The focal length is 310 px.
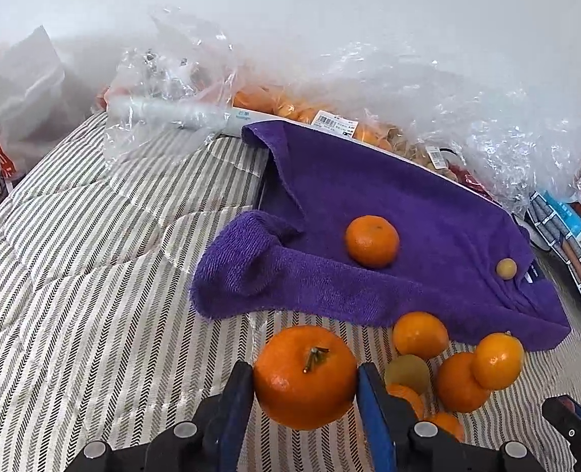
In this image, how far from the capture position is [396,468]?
0.181 ft

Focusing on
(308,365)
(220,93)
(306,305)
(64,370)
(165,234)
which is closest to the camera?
(308,365)

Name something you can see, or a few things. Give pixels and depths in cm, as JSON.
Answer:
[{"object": "stemmed mandarin", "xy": [304, 376], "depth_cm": 9.8}, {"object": "striped quilt", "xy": [56, 294], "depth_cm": 15.3}]

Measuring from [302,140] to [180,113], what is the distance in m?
0.133

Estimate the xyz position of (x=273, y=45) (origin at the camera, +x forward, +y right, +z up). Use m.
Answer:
(0.408, -0.028, 0.292)

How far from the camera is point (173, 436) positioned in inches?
2.51

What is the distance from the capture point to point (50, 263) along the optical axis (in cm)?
16.7

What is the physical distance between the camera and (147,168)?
0.880 feet

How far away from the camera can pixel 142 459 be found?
5.9cm

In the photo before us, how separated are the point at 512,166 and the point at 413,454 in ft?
1.562

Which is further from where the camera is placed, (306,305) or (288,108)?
(288,108)

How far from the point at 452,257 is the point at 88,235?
324 mm

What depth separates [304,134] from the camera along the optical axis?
32.7 centimetres

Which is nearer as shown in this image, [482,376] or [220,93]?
[482,376]

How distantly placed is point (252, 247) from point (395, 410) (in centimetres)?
11.4

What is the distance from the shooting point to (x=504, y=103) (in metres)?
0.374

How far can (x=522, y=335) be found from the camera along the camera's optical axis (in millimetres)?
206

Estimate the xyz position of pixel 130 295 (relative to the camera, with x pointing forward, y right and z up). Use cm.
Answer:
(16.9, -9.8, -3.2)
